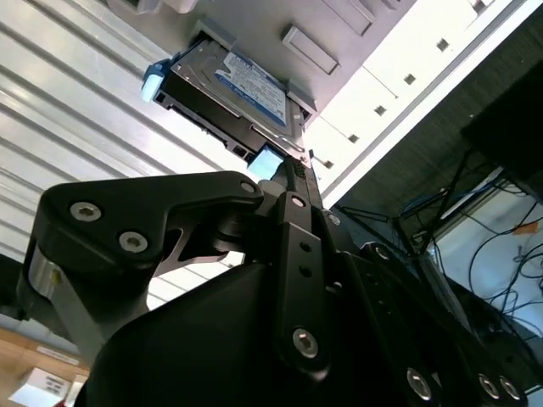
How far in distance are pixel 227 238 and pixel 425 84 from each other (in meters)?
0.305

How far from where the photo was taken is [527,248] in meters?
1.339

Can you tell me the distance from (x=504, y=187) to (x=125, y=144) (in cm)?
126.6

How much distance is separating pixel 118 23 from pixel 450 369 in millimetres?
355

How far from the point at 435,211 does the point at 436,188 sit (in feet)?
0.301

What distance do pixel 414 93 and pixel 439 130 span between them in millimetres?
980

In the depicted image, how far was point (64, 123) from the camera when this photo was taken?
35.8 centimetres

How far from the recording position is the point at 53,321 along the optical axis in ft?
0.281

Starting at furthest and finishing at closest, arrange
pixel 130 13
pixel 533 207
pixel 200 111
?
1. pixel 533 207
2. pixel 130 13
3. pixel 200 111

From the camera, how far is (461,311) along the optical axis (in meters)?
1.065

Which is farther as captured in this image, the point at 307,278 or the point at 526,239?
the point at 526,239

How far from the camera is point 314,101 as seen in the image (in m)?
0.335

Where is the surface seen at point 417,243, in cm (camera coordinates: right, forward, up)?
(60.6, 138.6, -17.8)

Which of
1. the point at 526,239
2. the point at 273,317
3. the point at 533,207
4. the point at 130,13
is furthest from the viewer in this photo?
the point at 526,239

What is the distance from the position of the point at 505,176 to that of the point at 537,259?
604 millimetres

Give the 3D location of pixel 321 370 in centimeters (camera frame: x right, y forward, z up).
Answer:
(1.0, 6.3, -3.2)

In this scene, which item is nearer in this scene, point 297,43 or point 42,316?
point 42,316

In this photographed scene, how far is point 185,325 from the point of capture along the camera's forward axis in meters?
0.066

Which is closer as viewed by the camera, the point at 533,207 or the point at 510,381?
the point at 510,381

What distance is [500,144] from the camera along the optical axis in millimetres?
1066

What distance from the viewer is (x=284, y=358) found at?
0.203 ft

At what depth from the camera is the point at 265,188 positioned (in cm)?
13.6

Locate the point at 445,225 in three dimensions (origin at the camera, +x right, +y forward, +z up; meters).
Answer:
(0.675, 1.292, -0.097)
